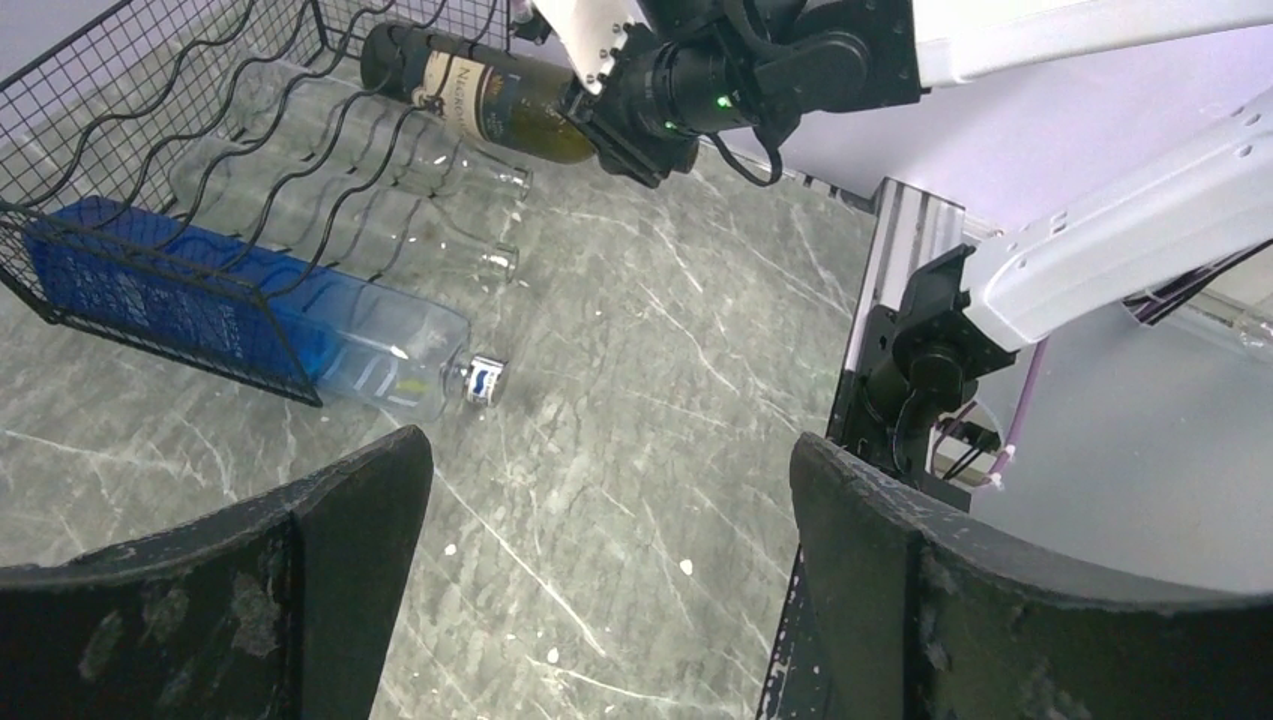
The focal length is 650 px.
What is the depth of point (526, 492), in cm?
45.5
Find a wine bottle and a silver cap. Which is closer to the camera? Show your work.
Wine bottle: at (497, 98), depth ≈ 54.0 cm
Silver cap: at (484, 374), depth ≈ 42.2 cm
Depths: 42.2 < 54.0
Closer to the camera: silver cap
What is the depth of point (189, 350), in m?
0.44
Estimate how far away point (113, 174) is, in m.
0.52
